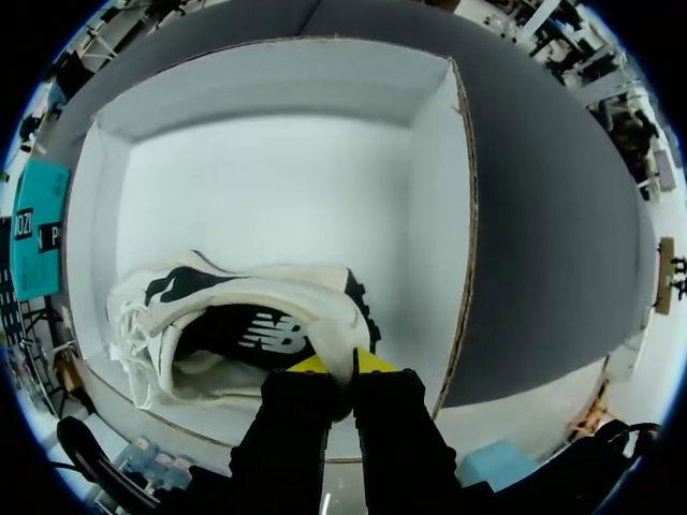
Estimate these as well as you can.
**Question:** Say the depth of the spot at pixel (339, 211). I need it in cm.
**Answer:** It's roughly 20.1 centimeters from the lens.

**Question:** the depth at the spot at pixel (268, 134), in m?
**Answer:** It's about 0.195 meters away.

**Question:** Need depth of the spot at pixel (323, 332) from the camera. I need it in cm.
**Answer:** The depth is 11.3 centimeters.

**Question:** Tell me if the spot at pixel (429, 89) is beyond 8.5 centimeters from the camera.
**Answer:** yes

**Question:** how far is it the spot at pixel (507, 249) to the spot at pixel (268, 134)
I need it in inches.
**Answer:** It comes to 11.4 inches.

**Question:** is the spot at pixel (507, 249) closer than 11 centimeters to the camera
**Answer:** no

